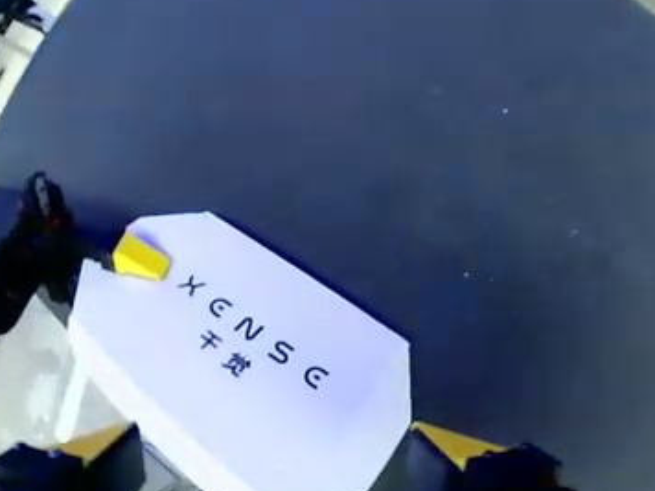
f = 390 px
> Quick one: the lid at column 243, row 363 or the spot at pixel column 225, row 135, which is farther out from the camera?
The spot at pixel column 225, row 135 is the more distant one.
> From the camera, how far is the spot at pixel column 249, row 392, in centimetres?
Approximately 22.3 centimetres.
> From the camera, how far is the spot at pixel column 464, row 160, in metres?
Somewhere near 0.308 metres.
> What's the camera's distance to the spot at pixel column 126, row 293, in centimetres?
About 24.7 centimetres from the camera.
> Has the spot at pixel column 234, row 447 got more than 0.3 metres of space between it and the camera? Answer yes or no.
no
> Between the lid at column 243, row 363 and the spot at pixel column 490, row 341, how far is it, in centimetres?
Roughly 19.2 centimetres.
